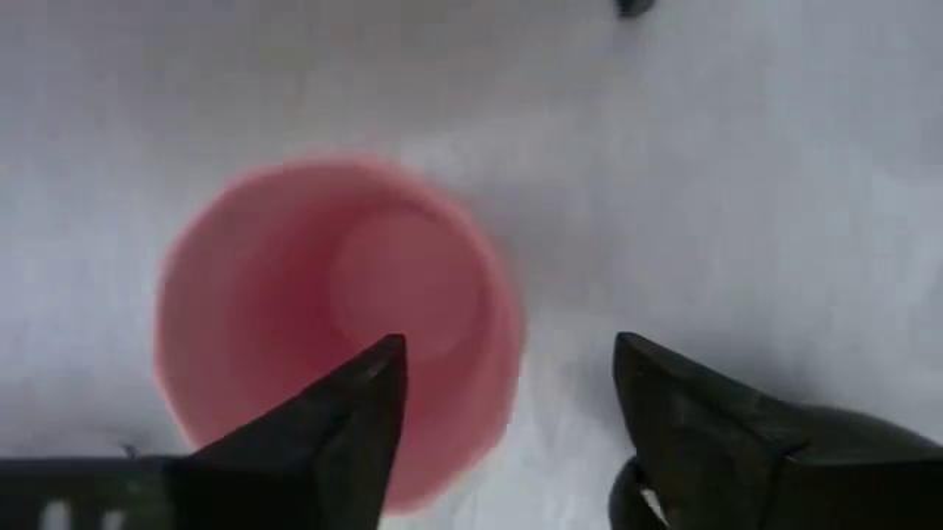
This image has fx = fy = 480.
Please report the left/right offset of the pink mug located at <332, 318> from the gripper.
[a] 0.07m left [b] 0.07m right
[a]
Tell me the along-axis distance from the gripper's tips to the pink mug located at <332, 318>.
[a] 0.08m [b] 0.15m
[a]
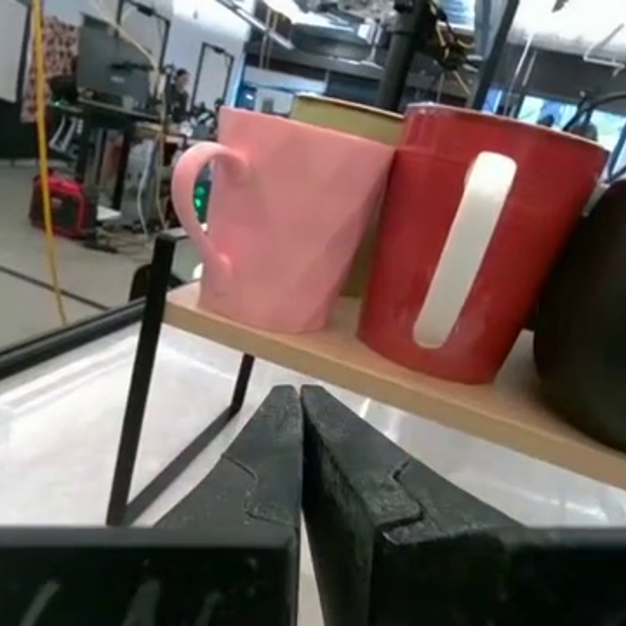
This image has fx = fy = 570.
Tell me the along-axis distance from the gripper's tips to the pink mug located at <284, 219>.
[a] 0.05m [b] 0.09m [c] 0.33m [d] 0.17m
[d]
